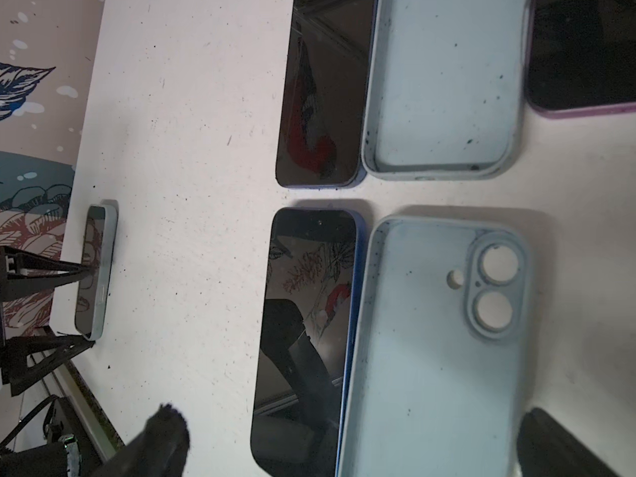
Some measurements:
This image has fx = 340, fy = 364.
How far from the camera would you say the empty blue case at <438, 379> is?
0.145 meters
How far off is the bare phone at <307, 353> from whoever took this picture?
0.191 meters
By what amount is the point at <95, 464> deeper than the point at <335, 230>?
0.209 meters
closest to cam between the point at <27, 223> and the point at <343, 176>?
the point at <343, 176>
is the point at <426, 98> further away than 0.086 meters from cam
yep
